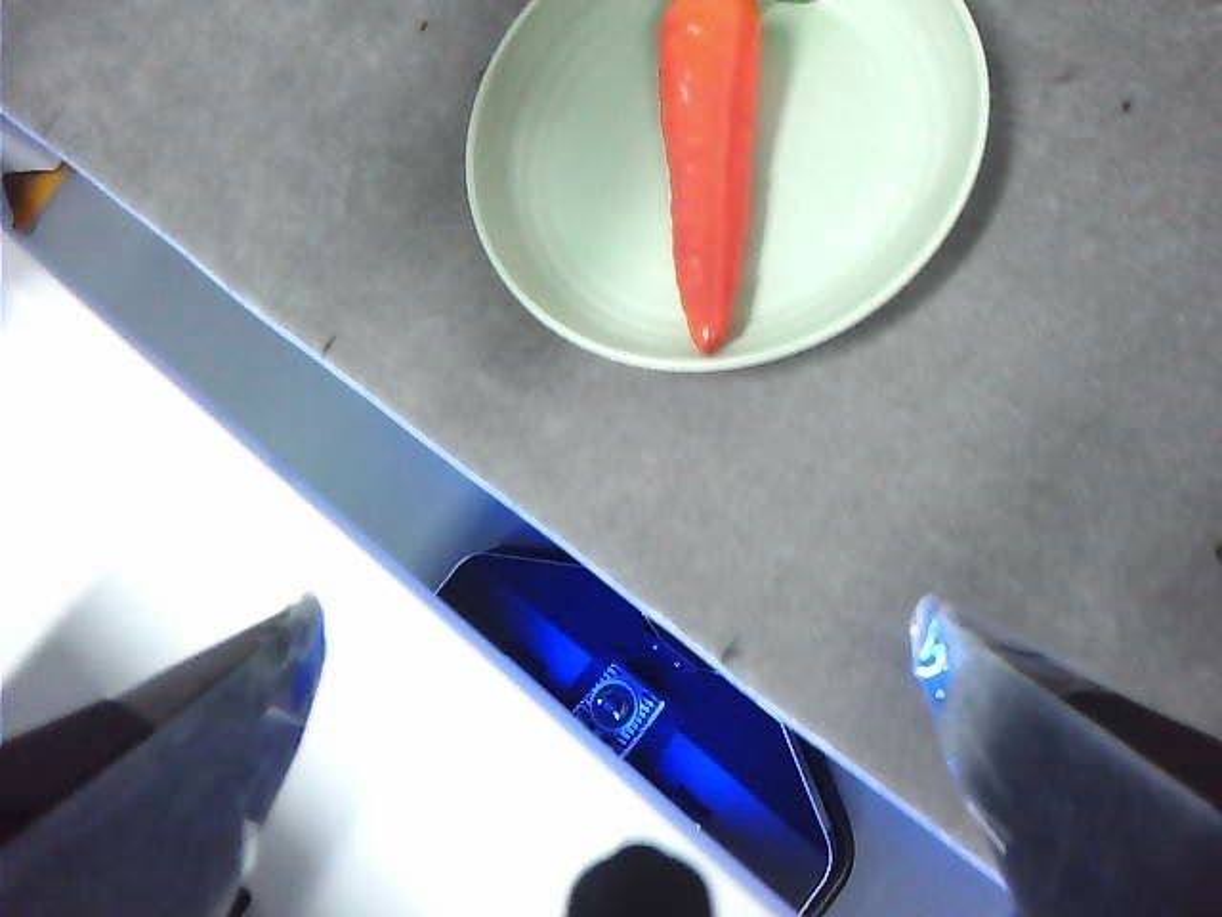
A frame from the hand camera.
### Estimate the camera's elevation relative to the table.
The camera is at 318 millimetres.

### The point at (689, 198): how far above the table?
It's 20 millimetres up.

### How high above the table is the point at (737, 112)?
It's 19 millimetres up.

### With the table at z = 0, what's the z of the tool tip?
The drop is 186 millimetres.

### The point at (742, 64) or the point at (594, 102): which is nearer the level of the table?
The point at (594, 102) is lower.

